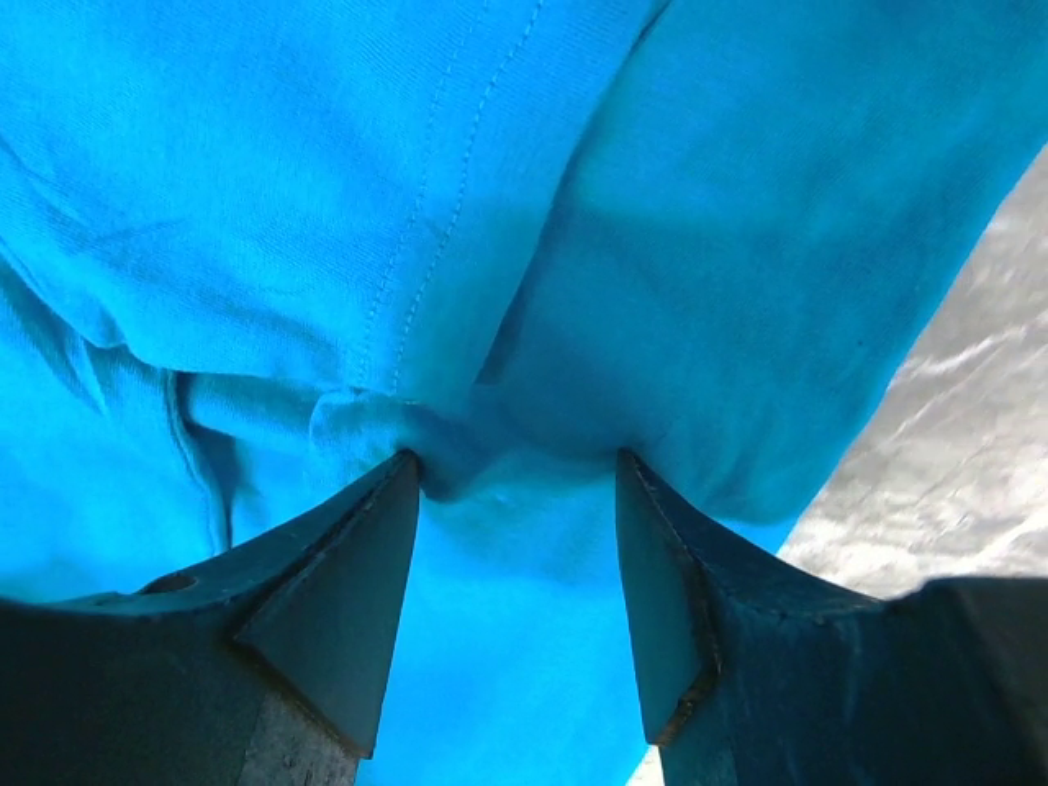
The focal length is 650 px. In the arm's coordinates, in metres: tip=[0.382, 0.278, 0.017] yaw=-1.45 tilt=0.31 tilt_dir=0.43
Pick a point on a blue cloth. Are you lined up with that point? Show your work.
Blue cloth: pixel (514, 241)
Going straight down, the gripper lands at: (514, 469)
Offset right in the image ≈ 0.002 m
Offset up in the image ≈ 0.055 m
Image right, in the arm's axes = (cos(yaw), sin(yaw)) = (cos(-1.45), sin(-1.45)) = (0.121, -0.993)
Image up, in the arm's axes = (-sin(yaw), cos(yaw)) = (0.993, 0.121)
Move = offset right × image right + offset up × image up = 0.002 × (0.121, -0.993) + 0.055 × (0.993, 0.121) = (0.055, 0.005) m
Goal = tip + move = (0.382, 0.278) + (0.055, 0.005) = (0.437, 0.283) m
Length of the move = √(0.055² + 0.005²) = 0.055 m
Lined up (within 0.02 m)? 0.055 ≥ 0.02, so no
